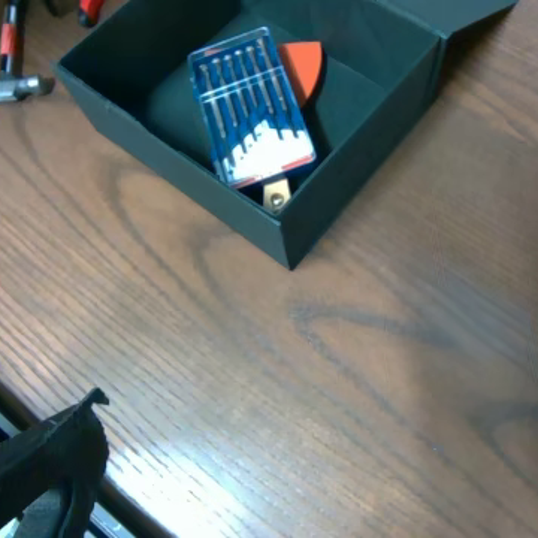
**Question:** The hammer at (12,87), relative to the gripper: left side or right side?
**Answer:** Left, that's it.

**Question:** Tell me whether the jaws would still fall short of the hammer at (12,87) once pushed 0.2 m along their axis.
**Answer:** yes

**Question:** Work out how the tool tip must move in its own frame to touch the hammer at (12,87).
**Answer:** Move the gripper 0.264 m to the left, 0.042 m up and 0.345 m forward.

